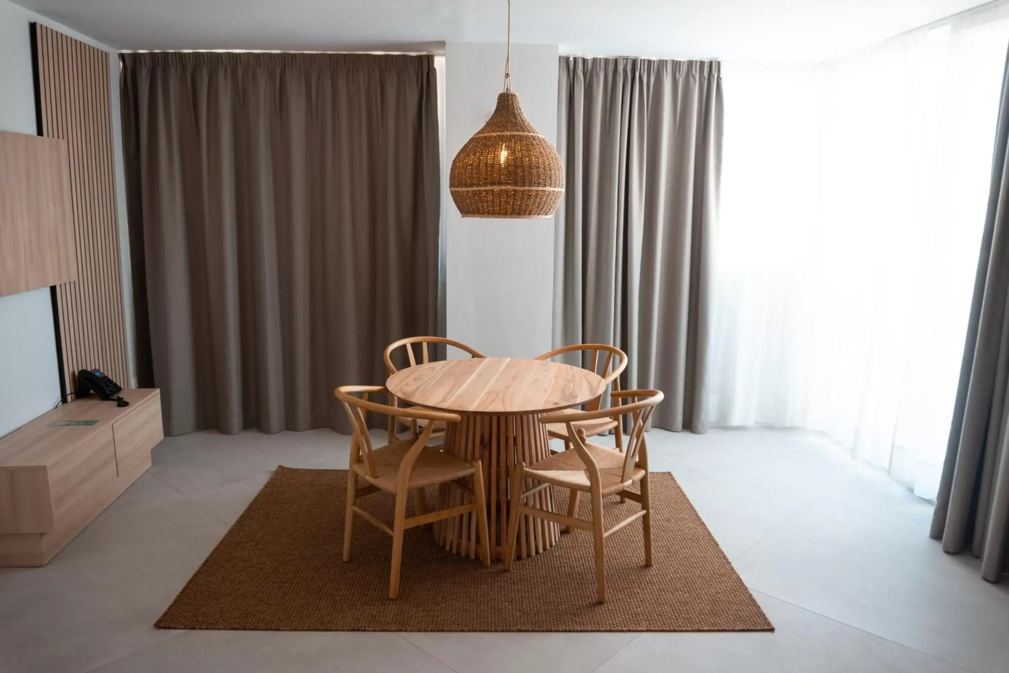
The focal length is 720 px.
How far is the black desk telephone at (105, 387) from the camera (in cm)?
402.0
